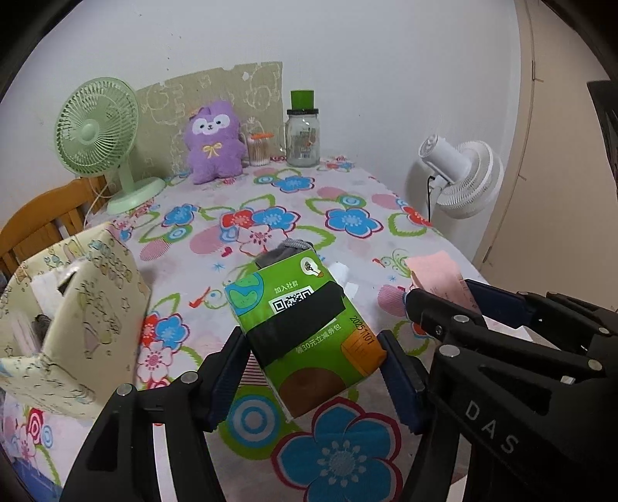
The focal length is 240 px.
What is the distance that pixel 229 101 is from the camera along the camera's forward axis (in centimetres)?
47.6

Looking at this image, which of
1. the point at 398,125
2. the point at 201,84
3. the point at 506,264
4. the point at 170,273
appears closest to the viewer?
the point at 170,273

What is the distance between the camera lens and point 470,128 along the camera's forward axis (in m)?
0.662

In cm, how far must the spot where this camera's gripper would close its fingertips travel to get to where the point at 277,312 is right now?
3.0

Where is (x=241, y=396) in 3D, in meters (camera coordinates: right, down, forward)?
(-0.050, 0.092, 0.151)

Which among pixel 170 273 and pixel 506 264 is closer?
pixel 170 273

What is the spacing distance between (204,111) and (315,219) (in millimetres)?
431

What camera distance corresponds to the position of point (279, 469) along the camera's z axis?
11.1 centimetres

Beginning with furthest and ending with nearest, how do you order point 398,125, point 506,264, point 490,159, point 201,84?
point 506,264 → point 398,125 → point 490,159 → point 201,84

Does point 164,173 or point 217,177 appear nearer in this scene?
point 217,177

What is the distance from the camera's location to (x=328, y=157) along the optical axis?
58.7 centimetres

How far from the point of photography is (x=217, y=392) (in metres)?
0.071

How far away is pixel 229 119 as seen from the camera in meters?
0.453

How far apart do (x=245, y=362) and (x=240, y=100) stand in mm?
635

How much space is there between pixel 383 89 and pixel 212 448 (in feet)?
2.747

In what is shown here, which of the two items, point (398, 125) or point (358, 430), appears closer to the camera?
point (358, 430)

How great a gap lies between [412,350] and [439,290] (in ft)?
0.250

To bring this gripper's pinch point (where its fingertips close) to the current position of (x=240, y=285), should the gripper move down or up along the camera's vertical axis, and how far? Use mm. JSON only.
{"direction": "up", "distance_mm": 27}

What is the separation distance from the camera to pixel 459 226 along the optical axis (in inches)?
39.67

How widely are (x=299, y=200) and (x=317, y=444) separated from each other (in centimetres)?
34.1

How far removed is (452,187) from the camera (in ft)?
2.021

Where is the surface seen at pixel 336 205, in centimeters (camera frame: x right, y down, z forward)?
(3.9, -10.1, 36.5)

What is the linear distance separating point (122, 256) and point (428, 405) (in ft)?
0.813

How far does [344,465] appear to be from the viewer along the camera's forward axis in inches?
4.46

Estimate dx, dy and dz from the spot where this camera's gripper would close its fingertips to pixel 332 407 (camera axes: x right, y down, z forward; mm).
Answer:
(15, 61, 15)

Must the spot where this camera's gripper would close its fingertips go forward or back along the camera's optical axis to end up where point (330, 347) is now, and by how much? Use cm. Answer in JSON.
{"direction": "back", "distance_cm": 2.9}

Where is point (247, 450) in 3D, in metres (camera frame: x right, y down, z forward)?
(-0.042, 0.120, 0.120)
